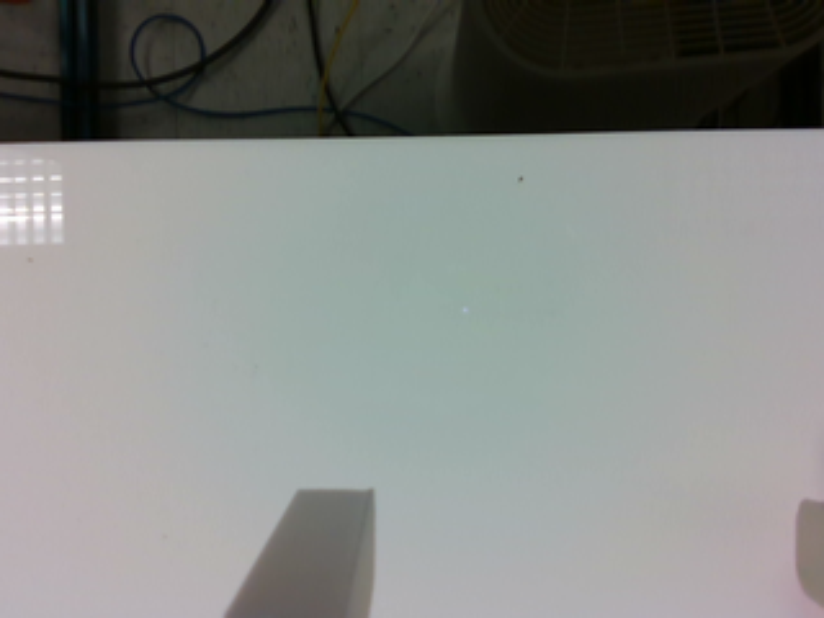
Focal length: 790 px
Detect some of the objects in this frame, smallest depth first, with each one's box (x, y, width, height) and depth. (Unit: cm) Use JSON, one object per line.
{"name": "black cable", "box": [306, 0, 47, 136], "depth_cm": 121.9}
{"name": "black cable", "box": [0, 0, 276, 90], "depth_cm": 122.3}

